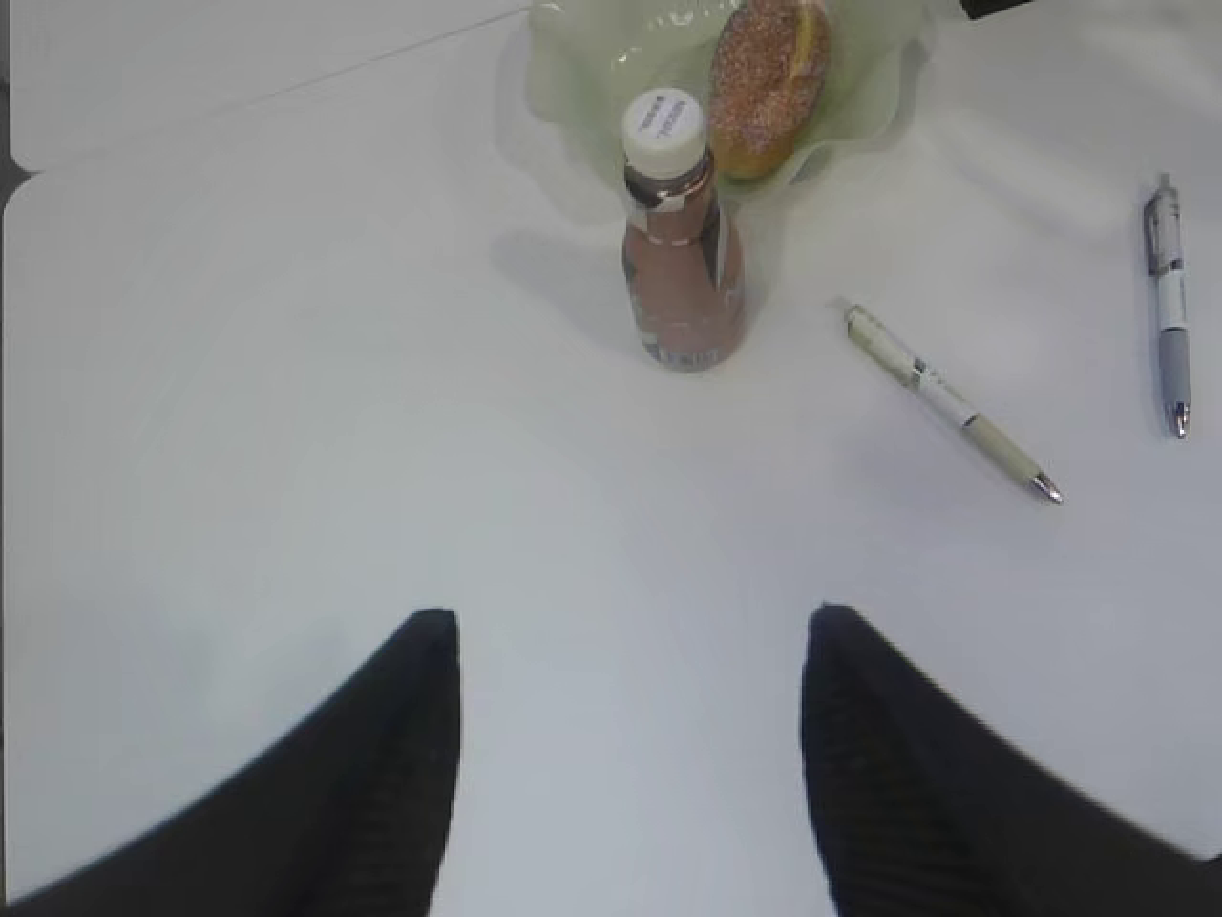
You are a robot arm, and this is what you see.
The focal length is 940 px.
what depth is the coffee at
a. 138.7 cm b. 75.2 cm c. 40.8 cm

c.

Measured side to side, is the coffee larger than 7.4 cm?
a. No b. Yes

a.

